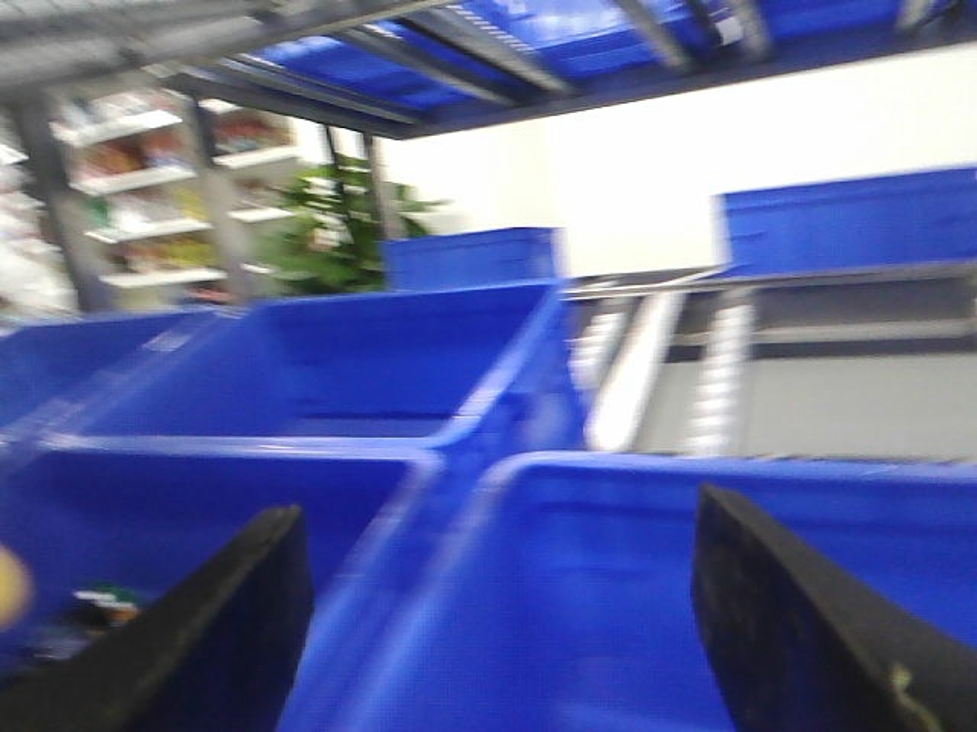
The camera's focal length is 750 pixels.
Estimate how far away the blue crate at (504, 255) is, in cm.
209.8
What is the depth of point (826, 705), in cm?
7.6
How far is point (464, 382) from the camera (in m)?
0.862
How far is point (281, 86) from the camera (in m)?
1.635
